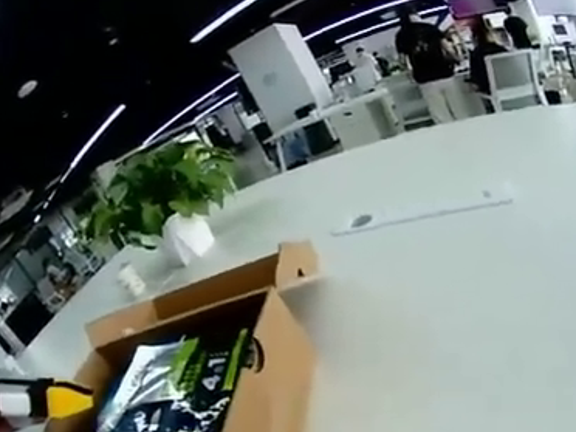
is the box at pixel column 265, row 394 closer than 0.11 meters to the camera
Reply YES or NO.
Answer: NO
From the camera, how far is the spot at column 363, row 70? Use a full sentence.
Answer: From where the picture was taken, the spot at column 363, row 70 is about 5.21 meters away.
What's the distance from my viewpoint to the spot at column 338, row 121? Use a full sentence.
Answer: The spot at column 338, row 121 appears at a camera distance of 3.18 meters.
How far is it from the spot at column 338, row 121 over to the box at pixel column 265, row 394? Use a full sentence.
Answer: A straight line from the spot at column 338, row 121 to the box at pixel column 265, row 394 would be 3.22 meters long.
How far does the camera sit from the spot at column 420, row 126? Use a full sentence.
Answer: The camera is separated from the spot at column 420, row 126 by 2.88 meters.
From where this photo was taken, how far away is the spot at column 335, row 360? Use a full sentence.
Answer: The camera sees the spot at column 335, row 360 at a depth of 0.28 meters.
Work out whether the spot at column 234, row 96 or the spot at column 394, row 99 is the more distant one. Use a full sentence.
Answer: Of the spot at column 234, row 96 and the spot at column 394, row 99, the one sitting further away is the spot at column 234, row 96.
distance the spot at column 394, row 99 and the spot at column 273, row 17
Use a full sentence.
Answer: The segment joining the spot at column 394, row 99 and the spot at column 273, row 17 has a length of 3.37 meters.
